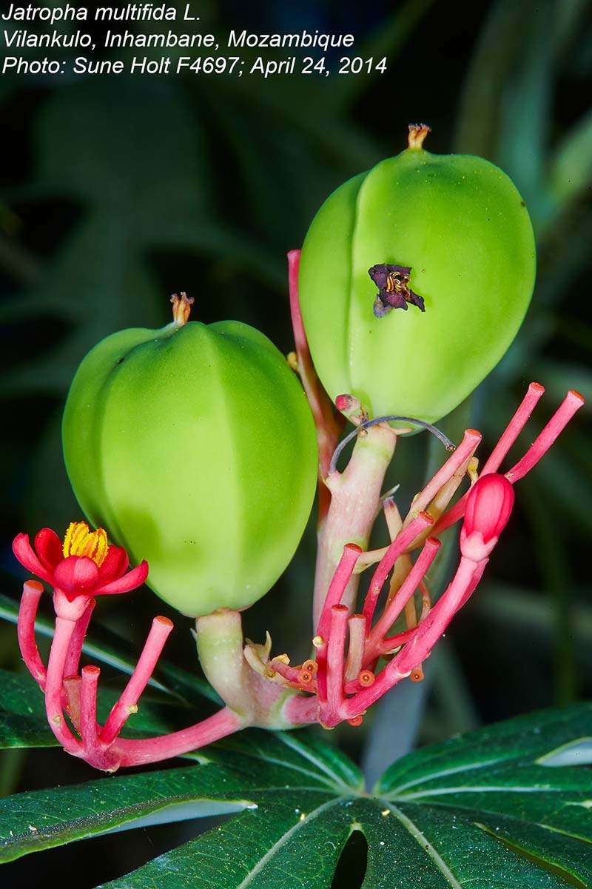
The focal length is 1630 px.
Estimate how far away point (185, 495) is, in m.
0.158
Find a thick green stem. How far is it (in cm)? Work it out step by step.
Pixel: (352, 508)
Edge pixels: (315, 630), (381, 425)
Size in pixels = sqrt((381 - 315)^2 + (630 - 425)^2) = 215 px
True size: about 2.2 cm
Distance from the camera = focal length * true size / size in pixels = 1630 * 2.2 / 215 = 16.7 cm
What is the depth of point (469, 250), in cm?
16.1
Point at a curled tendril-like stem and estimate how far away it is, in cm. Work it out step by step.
Pixel: (388, 421)
Edge pixels: (337, 444), (437, 428)
Size in pixels = sqrt((437 - 337)^2 + (444 - 428)^2) = 101 px
True size: about 1.0 cm
Distance from the camera = focal length * true size / size in pixels = 1630 * 1.0 / 101 = 16.1 cm
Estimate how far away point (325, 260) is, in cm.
16.6
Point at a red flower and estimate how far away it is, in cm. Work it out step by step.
Pixel: (78, 561)
Edge pixels: (12, 545), (146, 577)
Size in pixels = sqrt((146 - 12)^2 + (577 - 545)^2) = 138 px
True size: about 1.3 cm
Distance from the camera = focal length * true size / size in pixels = 1630 * 1.3 / 138 = 15.4 cm
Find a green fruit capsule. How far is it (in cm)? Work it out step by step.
Pixel: (192, 458)
Edge pixels: (147, 330), (249, 604)
Size in pixels = sqrt((249 - 147)^2 + (604 - 330)^2) = 292 px
True size: about 2.9 cm
Distance from the camera = focal length * true size / size in pixels = 1630 * 2.9 / 292 = 16.2 cm
